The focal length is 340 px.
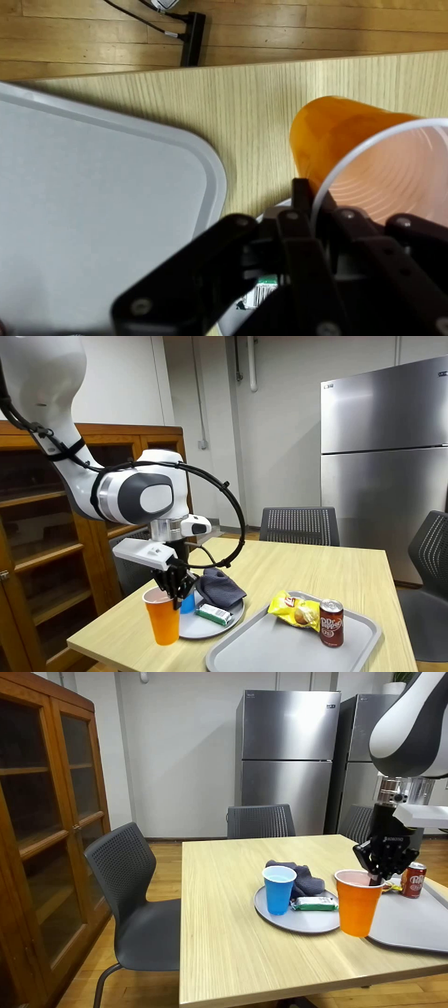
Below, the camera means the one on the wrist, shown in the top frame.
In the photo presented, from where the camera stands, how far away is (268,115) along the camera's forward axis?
12.73 inches

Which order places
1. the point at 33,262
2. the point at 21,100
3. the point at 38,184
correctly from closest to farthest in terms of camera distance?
the point at 21,100
the point at 38,184
the point at 33,262

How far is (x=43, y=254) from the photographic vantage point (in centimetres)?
36.2

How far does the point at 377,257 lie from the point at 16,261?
380mm

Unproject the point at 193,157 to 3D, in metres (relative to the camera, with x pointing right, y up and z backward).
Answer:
(-0.029, 0.010, -0.332)

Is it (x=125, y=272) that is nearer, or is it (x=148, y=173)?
(x=148, y=173)

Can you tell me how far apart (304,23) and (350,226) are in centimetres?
97.9

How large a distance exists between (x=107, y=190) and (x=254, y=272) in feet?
0.822

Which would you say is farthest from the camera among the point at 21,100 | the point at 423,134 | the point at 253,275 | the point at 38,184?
the point at 38,184

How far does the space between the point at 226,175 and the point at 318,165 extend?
0.186 metres

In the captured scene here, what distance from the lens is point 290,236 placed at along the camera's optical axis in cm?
10.9

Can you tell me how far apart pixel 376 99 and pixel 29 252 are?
1.244 ft

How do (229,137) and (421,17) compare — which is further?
(421,17)

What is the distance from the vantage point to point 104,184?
339mm

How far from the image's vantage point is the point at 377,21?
96.9 centimetres

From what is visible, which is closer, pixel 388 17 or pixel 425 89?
pixel 425 89

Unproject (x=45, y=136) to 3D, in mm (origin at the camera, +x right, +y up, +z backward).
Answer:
(-163, 29, -322)

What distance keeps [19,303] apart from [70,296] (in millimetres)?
53

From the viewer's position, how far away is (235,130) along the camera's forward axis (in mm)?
327

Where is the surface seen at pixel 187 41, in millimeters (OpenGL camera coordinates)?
(-100, 350, -941)

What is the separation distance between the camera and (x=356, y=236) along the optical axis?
0.108 m

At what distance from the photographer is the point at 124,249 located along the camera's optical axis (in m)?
0.363

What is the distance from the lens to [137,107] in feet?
1.046
